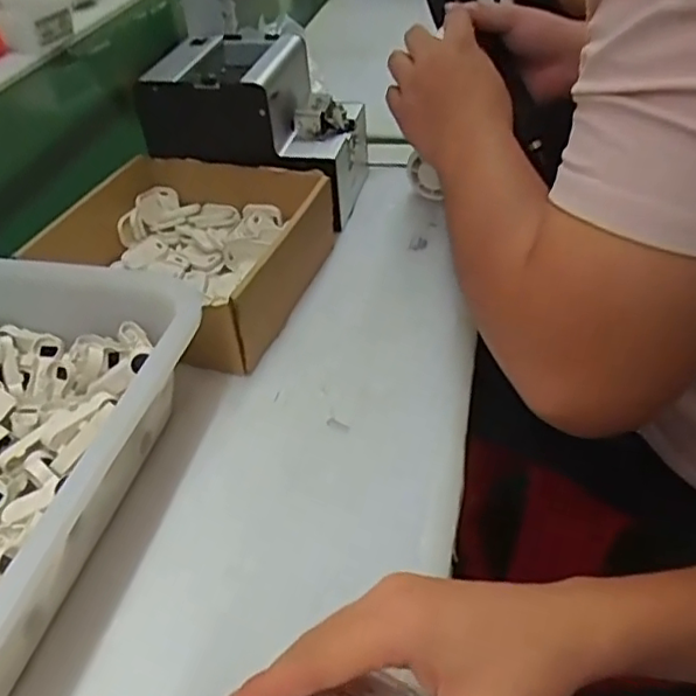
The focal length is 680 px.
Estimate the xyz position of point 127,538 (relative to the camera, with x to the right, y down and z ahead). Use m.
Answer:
(-0.135, 0.117, 0.419)

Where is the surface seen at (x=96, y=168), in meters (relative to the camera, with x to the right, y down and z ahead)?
(-0.437, -0.311, 1.187)

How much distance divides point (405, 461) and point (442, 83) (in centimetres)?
28.2

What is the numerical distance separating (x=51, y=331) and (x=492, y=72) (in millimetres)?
391

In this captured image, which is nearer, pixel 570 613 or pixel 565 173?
pixel 570 613

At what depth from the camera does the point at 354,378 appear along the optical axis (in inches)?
19.67

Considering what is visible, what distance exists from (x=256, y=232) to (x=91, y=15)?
101.4 cm

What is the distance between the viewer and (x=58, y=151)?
113.4 centimetres

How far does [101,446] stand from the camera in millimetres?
395

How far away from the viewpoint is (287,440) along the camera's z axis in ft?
1.517

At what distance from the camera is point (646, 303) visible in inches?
12.50

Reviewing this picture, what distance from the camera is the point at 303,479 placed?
0.443 metres

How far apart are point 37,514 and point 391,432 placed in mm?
222

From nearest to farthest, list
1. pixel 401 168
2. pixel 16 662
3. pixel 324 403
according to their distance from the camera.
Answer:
pixel 16 662
pixel 324 403
pixel 401 168

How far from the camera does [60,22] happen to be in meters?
1.085

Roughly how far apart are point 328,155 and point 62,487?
0.365 meters

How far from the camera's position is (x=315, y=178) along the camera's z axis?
59.0cm

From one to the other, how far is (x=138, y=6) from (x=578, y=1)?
2.915 ft

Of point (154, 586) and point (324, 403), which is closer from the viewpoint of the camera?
point (154, 586)

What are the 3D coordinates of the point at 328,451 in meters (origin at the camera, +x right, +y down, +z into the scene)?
(-0.013, 0.069, 0.456)

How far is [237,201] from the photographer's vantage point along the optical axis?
63.4cm

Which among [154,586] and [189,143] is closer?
[154,586]

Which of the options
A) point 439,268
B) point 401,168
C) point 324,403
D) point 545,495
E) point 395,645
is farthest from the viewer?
point 545,495
